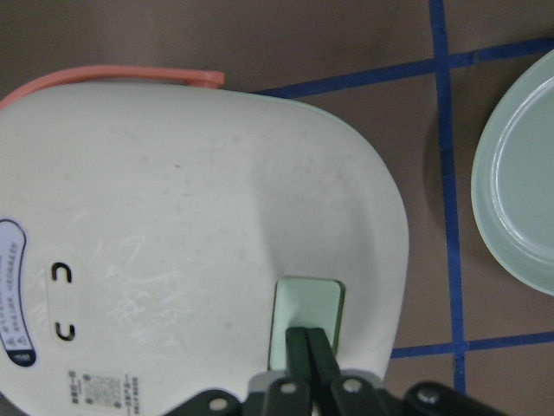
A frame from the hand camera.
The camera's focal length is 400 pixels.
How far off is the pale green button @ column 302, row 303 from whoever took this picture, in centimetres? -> 14.9cm
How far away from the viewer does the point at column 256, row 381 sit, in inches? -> 5.5in
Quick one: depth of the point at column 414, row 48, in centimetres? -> 29.1cm
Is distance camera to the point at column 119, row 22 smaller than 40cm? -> yes
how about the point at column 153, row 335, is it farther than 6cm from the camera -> yes
